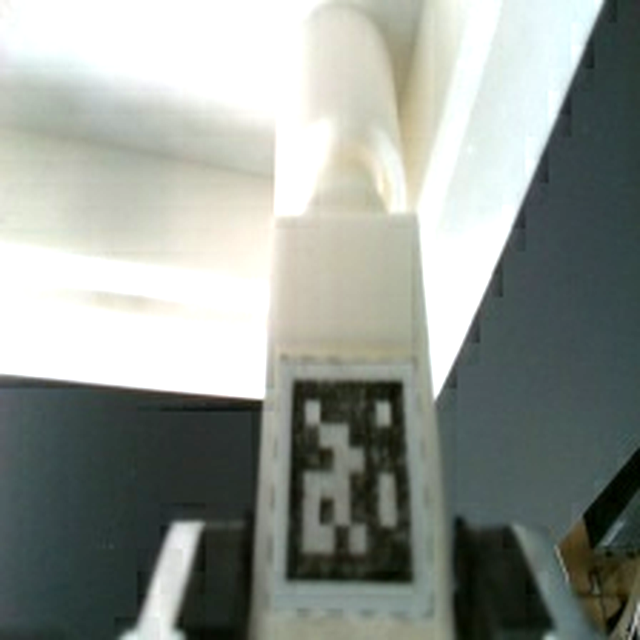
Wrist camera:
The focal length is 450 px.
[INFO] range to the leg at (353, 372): 75 mm
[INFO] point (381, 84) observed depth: 112 mm
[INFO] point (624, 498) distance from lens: 935 mm
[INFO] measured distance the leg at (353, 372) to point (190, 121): 79 mm
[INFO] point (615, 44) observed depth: 130 mm
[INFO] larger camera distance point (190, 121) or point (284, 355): point (190, 121)
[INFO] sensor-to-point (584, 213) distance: 160 mm
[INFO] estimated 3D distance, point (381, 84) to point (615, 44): 73 mm
